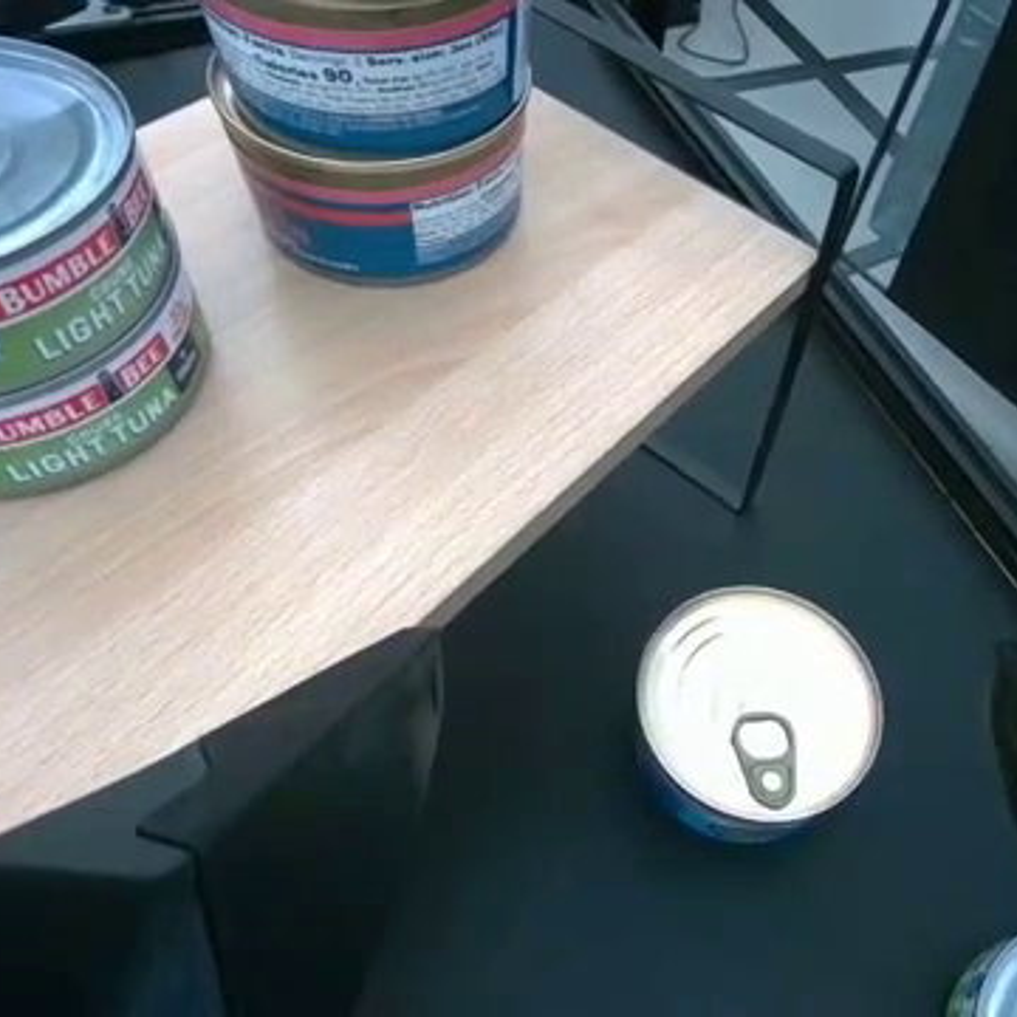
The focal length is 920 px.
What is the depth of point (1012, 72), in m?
1.30
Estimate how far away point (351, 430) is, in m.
0.23
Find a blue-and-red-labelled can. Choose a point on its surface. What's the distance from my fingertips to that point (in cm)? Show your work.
Where the fingertips would meet: at (724, 670), depth: about 10.9 cm
Blue-and-red-labelled can: at (379, 221), depth: about 24.0 cm
Forward = object depth - fingertip depth = 24.0 - 10.9 = 13.1 cm
Right of the fingertips: about -7.8 cm
Down from the fingertips: about -9.6 cm
Total distance = sqrt(forward^2 + right^2 + down^2) = sqrt(13.1^2 + (-7.8)^2 + (-9.6)^2) = 18.0 cm
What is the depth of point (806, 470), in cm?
42.7
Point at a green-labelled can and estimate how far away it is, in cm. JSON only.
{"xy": [15, 447], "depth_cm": 19.8}
